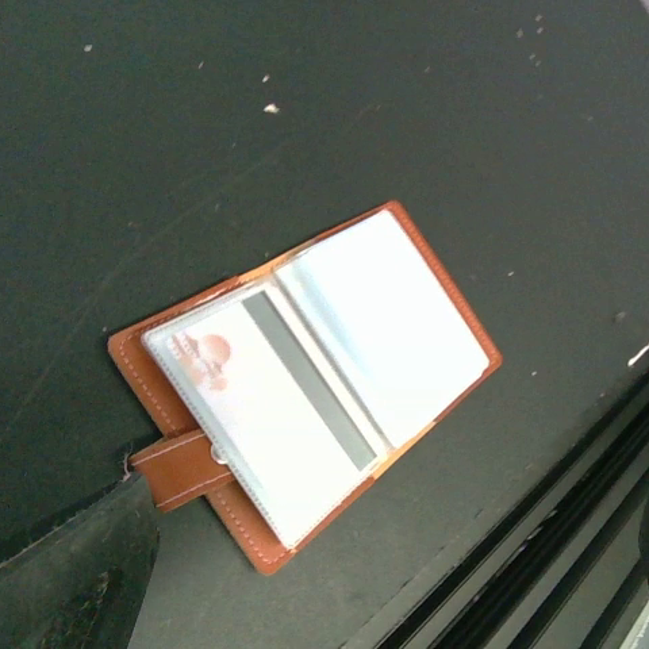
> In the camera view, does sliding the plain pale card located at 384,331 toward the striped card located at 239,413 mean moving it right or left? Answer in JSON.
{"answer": "left"}
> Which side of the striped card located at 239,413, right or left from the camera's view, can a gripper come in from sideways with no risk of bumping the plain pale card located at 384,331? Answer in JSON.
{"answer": "left"}
